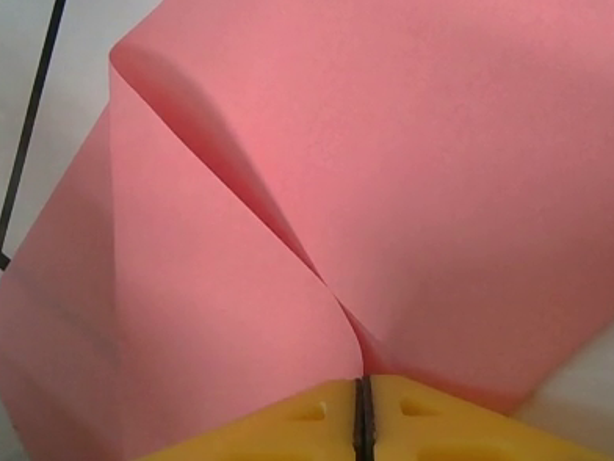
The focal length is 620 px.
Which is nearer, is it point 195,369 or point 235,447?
point 235,447

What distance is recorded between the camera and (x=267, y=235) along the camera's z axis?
0.345ft

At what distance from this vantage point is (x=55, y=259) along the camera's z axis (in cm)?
14.2

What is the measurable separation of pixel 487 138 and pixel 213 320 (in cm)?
5.8

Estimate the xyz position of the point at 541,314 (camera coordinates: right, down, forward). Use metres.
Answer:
(0.031, 0.011, 0.082)

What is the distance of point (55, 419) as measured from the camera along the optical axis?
0.144 m

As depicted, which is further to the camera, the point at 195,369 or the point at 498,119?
the point at 195,369

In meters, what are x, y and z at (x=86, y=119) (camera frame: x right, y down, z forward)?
(-0.048, -0.024, 0.137)

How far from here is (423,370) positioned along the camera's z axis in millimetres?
91

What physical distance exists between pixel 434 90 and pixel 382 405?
4.4 cm

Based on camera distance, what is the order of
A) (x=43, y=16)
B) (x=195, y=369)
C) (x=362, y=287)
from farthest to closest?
(x=43, y=16)
(x=195, y=369)
(x=362, y=287)

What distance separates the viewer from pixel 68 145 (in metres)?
0.140

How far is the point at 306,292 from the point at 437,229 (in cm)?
2.5

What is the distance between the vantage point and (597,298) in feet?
0.256

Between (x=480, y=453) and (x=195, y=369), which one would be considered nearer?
(x=480, y=453)

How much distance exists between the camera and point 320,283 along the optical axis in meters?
0.100

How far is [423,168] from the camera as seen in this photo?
0.293 feet

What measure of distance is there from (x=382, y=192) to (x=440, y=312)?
0.065ft

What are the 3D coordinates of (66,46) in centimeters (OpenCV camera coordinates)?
(-5.4, -4.1, 14.0)

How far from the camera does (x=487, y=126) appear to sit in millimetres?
84

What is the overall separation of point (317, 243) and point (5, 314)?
0.306 ft

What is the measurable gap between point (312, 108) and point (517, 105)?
0.033 meters

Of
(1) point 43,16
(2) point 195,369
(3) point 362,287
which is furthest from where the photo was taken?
(1) point 43,16
